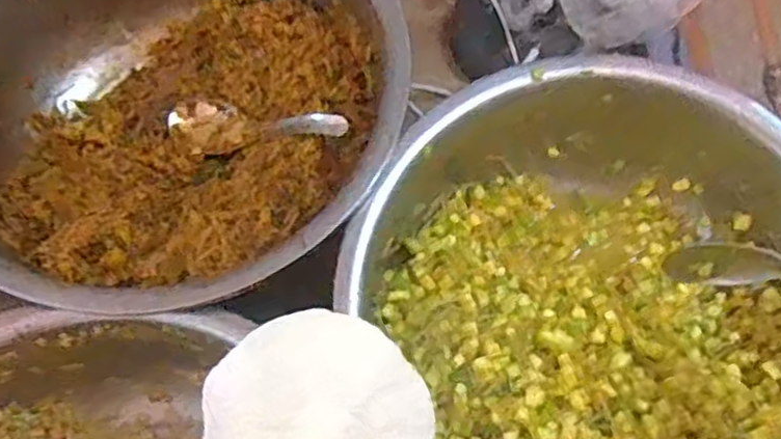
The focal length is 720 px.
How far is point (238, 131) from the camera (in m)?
0.558
